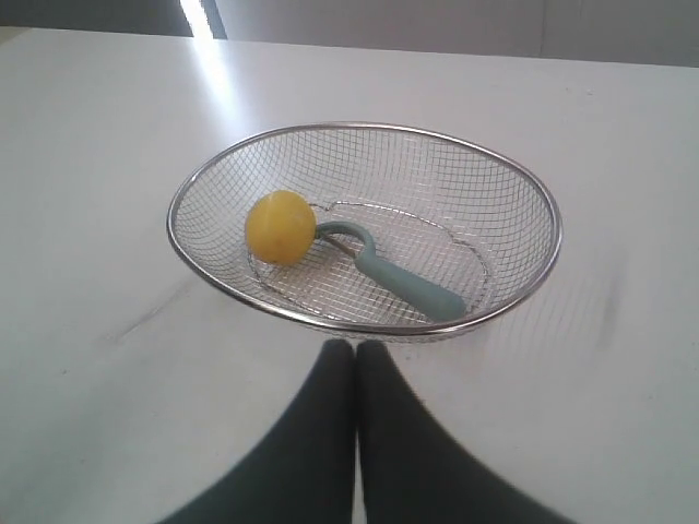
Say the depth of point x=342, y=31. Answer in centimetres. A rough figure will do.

110 cm.

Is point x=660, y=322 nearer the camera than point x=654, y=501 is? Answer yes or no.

No.

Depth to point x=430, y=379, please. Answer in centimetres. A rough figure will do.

35 cm.

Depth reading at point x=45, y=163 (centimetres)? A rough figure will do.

65 cm.

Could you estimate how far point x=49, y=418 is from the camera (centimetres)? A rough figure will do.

38 cm.

